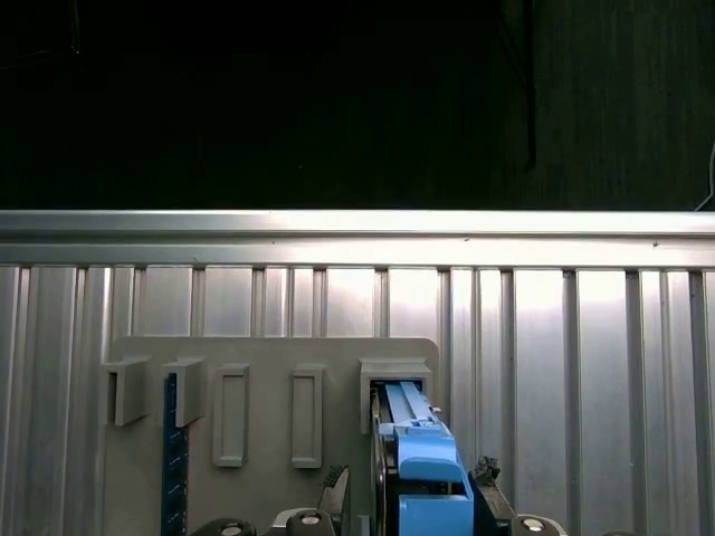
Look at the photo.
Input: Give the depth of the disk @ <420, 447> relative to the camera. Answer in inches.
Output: The camera is separated from the disk @ <420, 447> by 5.2 in.
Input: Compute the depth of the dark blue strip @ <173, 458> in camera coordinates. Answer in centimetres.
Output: Along the camera's viewing axis, the dark blue strip @ <173, 458> is 25.3 cm out.
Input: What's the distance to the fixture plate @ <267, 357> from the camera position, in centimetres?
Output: The depth of the fixture plate @ <267, 357> is 27.1 cm.
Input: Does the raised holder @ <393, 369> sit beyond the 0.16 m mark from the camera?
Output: Yes.
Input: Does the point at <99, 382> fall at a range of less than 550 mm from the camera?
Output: Yes.
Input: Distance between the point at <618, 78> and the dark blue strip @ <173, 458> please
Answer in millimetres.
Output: The distance separating the point at <618, 78> and the dark blue strip @ <173, 458> is roughly 1212 mm.
